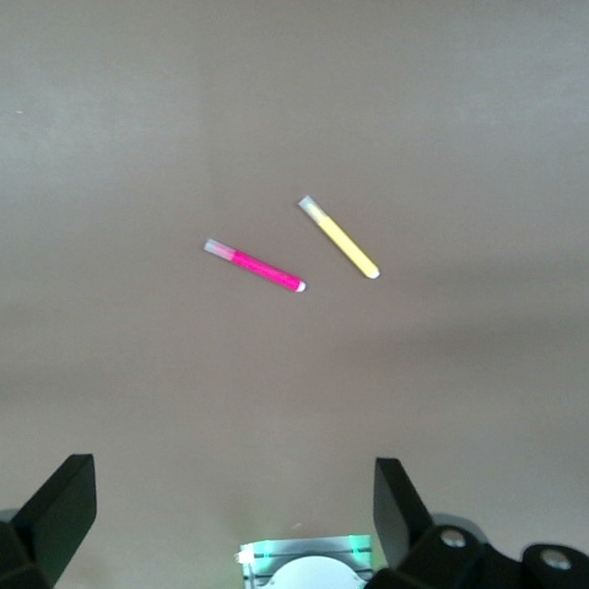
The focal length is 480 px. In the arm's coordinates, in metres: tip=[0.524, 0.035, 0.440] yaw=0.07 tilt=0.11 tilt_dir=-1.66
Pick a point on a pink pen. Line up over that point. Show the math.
Pink pen: pixel (238, 258)
Spot straight below the gripper: (264, 264)
Offset right in the image ≈ -0.032 m
Offset up in the image ≈ 0.008 m
Image right, in the arm's axes = (cos(yaw), sin(yaw)) = (cos(0.07), sin(0.07)) = (0.998, 0.070)
Image up, in the arm's axes = (-sin(yaw), cos(yaw)) = (-0.070, 0.998)
Move = offset right · image right + offset up · image up = -0.032 · (0.998, 0.070) + 0.008 · (-0.070, 0.998) = (-0.032, 0.006) m
New position = tip + move = (0.524, 0.035) + (-0.032, 0.006) = (0.492, 0.041) m
Distance to move = √((-0.032)² + 0.006²) = 0.033 m
Lined up before moving (within 0.02 m)? 0.033 ≥ 0.02, so no
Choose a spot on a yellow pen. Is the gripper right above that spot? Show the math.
Yellow pen: pixel (329, 226)
Spot straight below the gripper: (264, 264)
Offset right in the image ≈ 0.079 m
Offset up in the image ≈ 0.047 m
Image right, in the arm's axes = (cos(yaw), sin(yaw)) = (cos(0.07), sin(0.07)) = (0.998, 0.070)
Image up, in the arm's axes = (-sin(yaw), cos(yaw)) = (-0.070, 0.998)
Move = offset right · image right + offset up · image up = 0.079 · (0.998, 0.070) + 0.047 · (-0.070, 0.998) = (0.076, 0.052) m
New position = tip + move = (0.524, 0.035) + (0.076, 0.052) = (0.600, 0.087) m
Distance to move = √(0.076² + 0.052²) = 0.092 m
Lined up (within 0.02 m)? 0.092 ≥ 0.02, so no
